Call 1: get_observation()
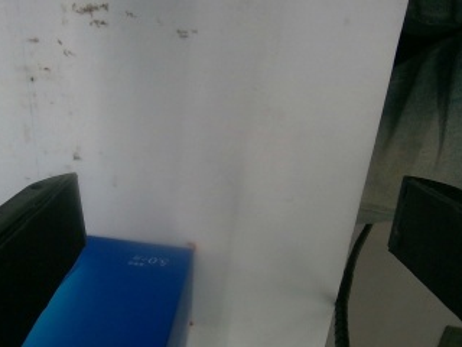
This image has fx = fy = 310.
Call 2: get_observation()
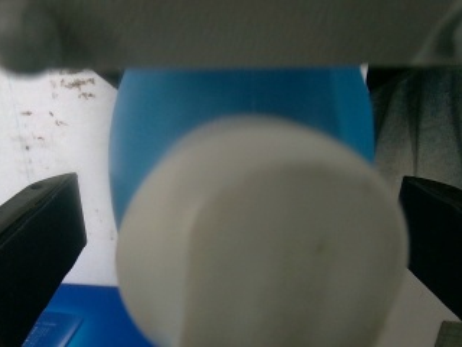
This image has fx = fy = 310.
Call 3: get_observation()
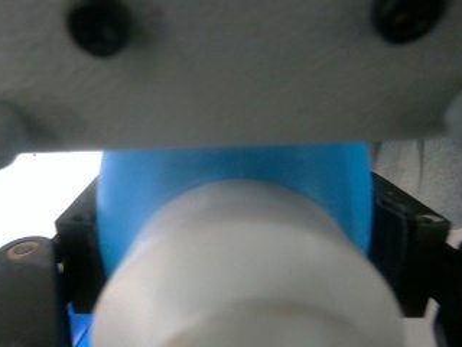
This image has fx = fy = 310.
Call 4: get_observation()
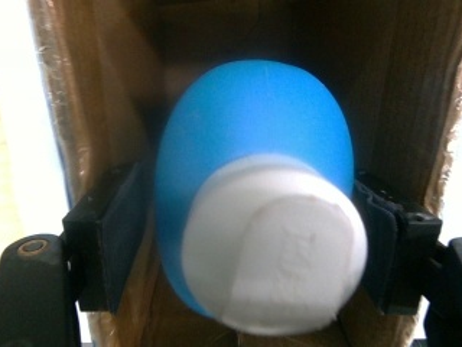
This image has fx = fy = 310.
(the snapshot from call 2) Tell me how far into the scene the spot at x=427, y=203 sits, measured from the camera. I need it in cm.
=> 8.2
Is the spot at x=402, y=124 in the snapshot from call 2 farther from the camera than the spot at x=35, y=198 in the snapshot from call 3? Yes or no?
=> Yes
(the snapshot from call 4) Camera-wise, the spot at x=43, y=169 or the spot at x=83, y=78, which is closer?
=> spot at x=83, y=78
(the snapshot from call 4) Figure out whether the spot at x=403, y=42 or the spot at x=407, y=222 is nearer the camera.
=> spot at x=407, y=222
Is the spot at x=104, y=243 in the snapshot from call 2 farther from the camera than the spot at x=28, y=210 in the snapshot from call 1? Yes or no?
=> Yes
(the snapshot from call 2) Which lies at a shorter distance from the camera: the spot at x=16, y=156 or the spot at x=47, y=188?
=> spot at x=47, y=188
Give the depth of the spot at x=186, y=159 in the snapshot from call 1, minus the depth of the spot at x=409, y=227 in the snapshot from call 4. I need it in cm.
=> 20.5
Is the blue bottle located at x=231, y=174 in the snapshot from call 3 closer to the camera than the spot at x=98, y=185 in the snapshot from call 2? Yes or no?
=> Yes
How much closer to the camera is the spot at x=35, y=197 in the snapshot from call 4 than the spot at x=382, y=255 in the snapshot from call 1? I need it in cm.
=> 77.3
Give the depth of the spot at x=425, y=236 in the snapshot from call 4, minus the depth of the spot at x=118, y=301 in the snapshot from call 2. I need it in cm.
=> -22.6
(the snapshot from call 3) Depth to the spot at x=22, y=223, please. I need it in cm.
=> 30.3
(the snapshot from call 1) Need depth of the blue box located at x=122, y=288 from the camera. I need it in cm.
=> 23.6
